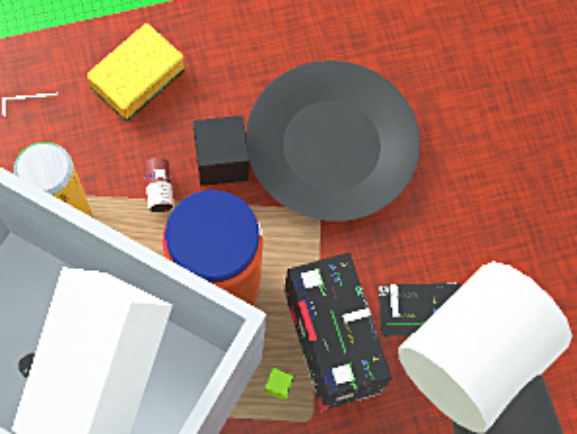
<question>How far is the battery @ (158, 185) away from the sponge @ (136, 72), in metres? Return JSON.</question>
<answer>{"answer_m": 0.128}</answer>
<question>Identify the one closer to the camera: pixel (47, 355) or pixel (131, 108). Return JSON.</question>
<answer>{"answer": "pixel (47, 355)"}</answer>
<question>Can you measure pixel (311, 158) to pixel (284, 374), in metres? Return JSON.</question>
<answer>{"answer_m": 0.238}</answer>
<question>How much distance separates the camera from the sponge @ (136, 72), in metres? Return JSON.</question>
<answer>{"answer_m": 1.063}</answer>
<question>Give the depth of the battery @ (158, 185) relative to the camera. Report lengths in metres. Return JSON.</question>
<answer>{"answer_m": 1.021}</answer>
<question>What is the distance between the camera and pixel (107, 78), in metres? Return JSON.</question>
<answer>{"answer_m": 1.059}</answer>
<question>Now find how far pixel (107, 78) is from pixel (243, 296). Report lengths in metres. Return JSON.</question>
<answer>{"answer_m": 0.289}</answer>
